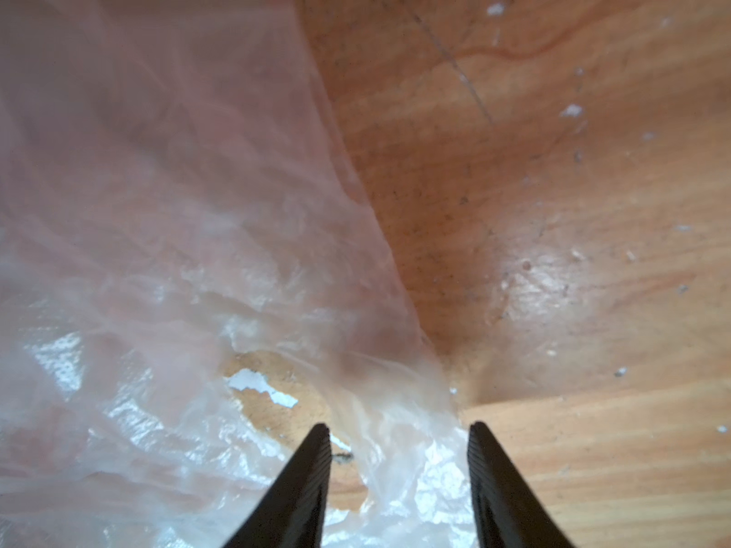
**Estimate the distance that separates the surface at (77, 446) and the surface at (313, 117). [inches]**
6.9 inches

**I'd like to know the distance between the surface at (419, 113) and the surface at (406, 73). [inches]**
0.3 inches

**the depth at the surface at (77, 446), in inches?**
6.0 inches

